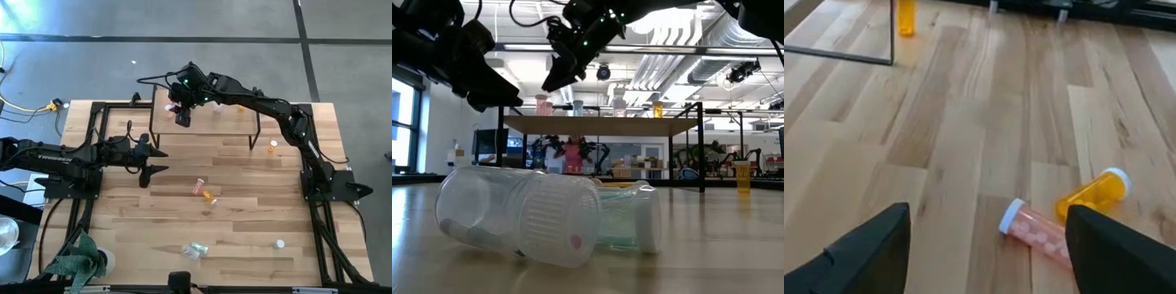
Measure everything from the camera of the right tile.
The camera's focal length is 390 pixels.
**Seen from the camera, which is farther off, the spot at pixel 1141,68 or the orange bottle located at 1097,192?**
spot at pixel 1141,68

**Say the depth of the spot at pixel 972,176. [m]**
0.332

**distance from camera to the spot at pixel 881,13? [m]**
0.559

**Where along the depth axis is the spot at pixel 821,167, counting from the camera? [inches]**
12.6

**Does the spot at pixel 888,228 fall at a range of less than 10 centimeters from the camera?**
Yes.

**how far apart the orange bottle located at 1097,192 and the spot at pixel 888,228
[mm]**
261

